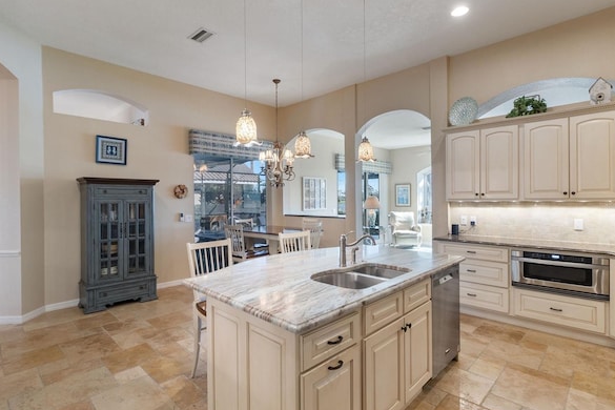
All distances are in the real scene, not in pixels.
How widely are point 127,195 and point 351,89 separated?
3860 mm

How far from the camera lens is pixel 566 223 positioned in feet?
11.9

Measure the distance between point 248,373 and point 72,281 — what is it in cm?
384

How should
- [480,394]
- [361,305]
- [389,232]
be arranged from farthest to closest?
[389,232] > [480,394] > [361,305]

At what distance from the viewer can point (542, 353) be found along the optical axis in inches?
115

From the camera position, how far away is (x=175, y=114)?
514 centimetres

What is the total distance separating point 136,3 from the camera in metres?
3.09

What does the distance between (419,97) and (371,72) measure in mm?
837

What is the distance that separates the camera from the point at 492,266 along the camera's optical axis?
3.59 metres

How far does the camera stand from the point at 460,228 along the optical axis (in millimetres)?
4293

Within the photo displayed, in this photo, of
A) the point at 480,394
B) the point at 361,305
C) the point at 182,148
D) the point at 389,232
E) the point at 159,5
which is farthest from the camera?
the point at 389,232

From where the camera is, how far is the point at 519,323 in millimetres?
3529

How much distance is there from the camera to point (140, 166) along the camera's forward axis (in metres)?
4.77

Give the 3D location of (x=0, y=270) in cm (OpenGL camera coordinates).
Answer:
(-351, -75, -356)

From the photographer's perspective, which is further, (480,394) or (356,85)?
(356,85)

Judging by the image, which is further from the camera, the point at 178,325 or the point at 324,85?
the point at 324,85

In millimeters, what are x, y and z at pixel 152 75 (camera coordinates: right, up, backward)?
(-2392, 2008, -4861)

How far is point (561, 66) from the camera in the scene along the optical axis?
3535mm

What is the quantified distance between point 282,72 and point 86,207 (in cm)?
327

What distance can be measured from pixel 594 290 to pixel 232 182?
5.32 m

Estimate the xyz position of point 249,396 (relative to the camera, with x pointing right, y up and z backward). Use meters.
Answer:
(-0.29, -0.94, -1.55)

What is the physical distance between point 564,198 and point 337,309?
10.5 ft
